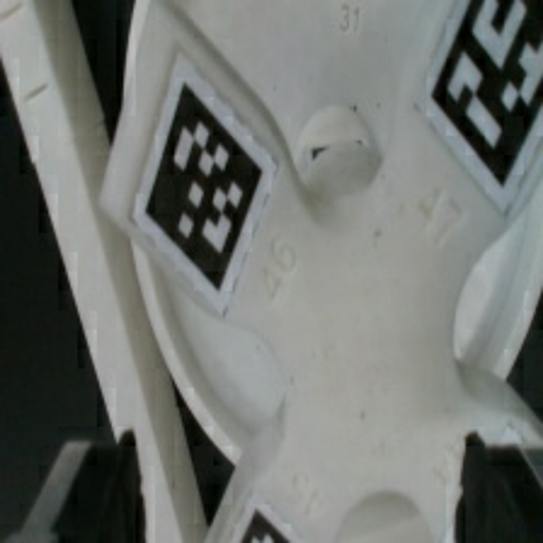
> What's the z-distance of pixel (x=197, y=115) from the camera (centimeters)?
8.5 centimeters
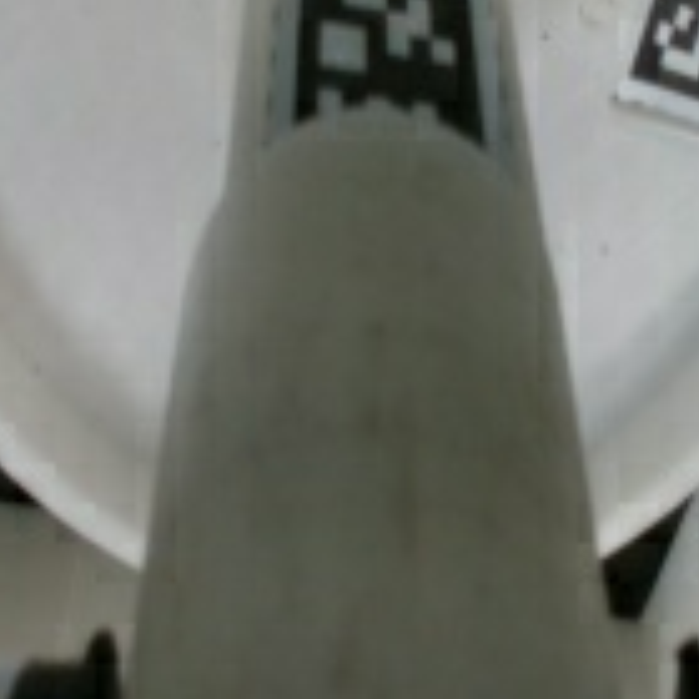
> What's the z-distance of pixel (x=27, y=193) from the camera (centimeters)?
15.6 centimeters
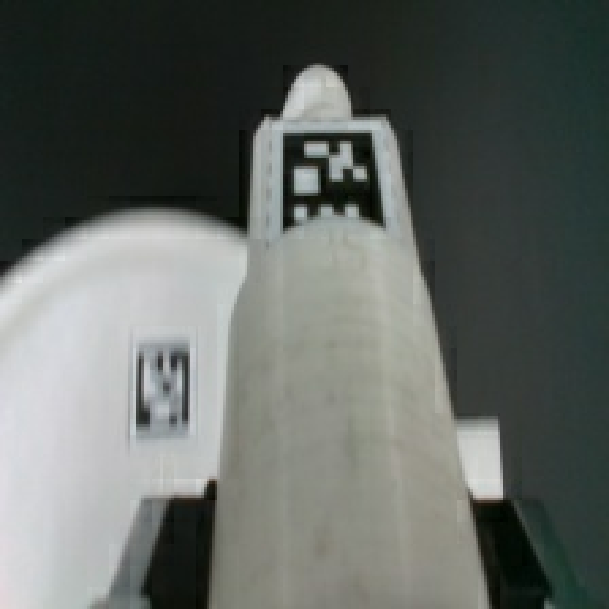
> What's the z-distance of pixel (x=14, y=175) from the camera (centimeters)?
17.1 centimeters
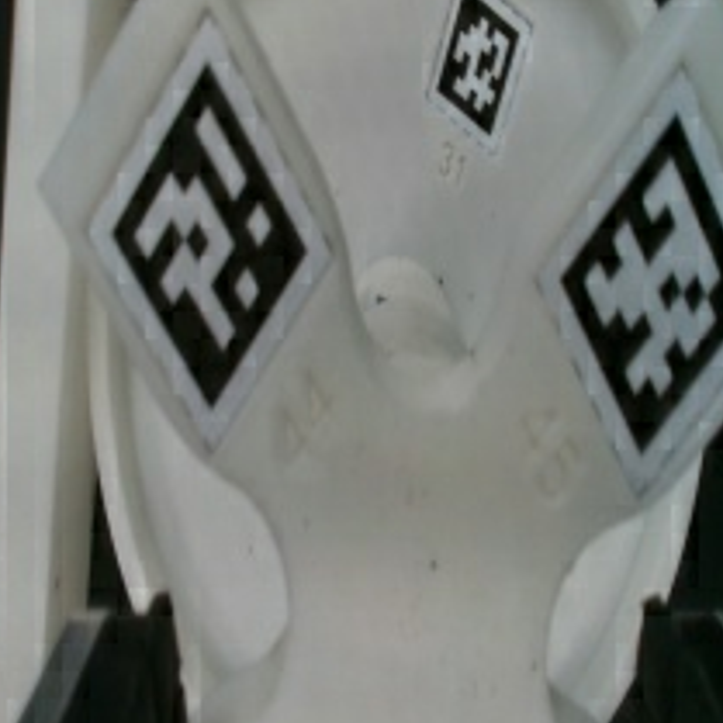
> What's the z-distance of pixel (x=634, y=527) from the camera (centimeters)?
19.7 centimeters
